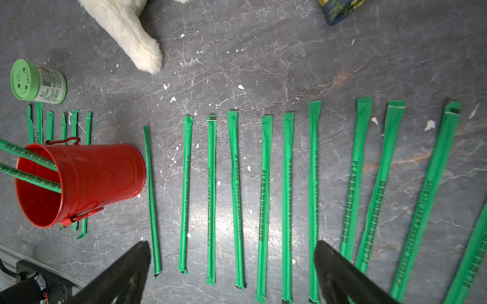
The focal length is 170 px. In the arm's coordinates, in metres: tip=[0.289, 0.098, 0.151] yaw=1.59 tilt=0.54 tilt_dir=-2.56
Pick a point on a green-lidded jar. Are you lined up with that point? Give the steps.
Green-lidded jar: pixel (38, 83)
Spot straight below the gripper: (267, 192)
Gap right in the picture ≈ -0.403 m
Gap up in the picture ≈ 0.162 m
Picture right, in the arm's axes = (cos(yaw), sin(yaw)) = (cos(1.59), sin(1.59)) = (-0.019, 1.000)
Picture up, in the arm's axes = (-sin(yaw), cos(yaw)) = (-1.000, -0.019)
Move = gap right · picture right + gap up · picture up = -0.403 · (-0.019, 1.000) + 0.162 · (-1.000, -0.019) = (-0.154, -0.406) m
Target = tip + move = (0.289, 0.098) + (-0.154, -0.406) = (0.135, -0.308) m
Length of the move = √((-0.154)² + (-0.406)²) = 0.434 m
Lined up (within 0.02 m)? 0.434 ≥ 0.02, so no
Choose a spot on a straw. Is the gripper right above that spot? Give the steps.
Straw: pixel (41, 183)
Spot straight below the gripper: (267, 192)
Gap right in the picture ≈ -0.266 m
Gap up in the picture ≈ 0.012 m
Picture right, in the arm's axes = (cos(yaw), sin(yaw)) = (cos(1.59), sin(1.59)) = (-0.019, 1.000)
Picture up, in the arm's axes = (-sin(yaw), cos(yaw)) = (-1.000, -0.019)
Move = gap right · picture right + gap up · picture up = -0.266 · (-0.019, 1.000) + 0.012 · (-1.000, -0.019) = (-0.007, -0.266) m
Target = tip + move = (0.289, 0.098) + (-0.007, -0.266) = (0.282, -0.168) m
Length of the move = √((-0.007)² + (-0.266)²) = 0.266 m
Lined up (within 0.02 m)? 0.266 ≥ 0.02, so no
